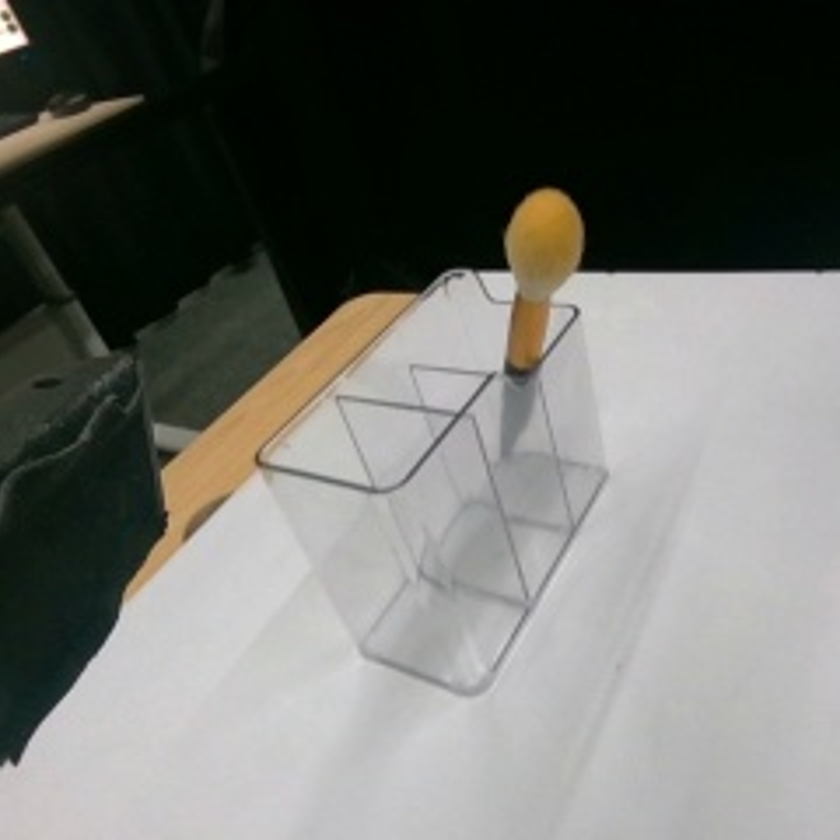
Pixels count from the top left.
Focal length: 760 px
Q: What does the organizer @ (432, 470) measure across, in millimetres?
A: 136 millimetres
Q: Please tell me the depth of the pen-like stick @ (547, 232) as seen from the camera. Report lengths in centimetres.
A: 20.6 centimetres
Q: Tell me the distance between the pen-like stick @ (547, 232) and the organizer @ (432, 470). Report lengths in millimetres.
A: 76 millimetres
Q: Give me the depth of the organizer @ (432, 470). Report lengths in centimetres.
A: 22.5 centimetres
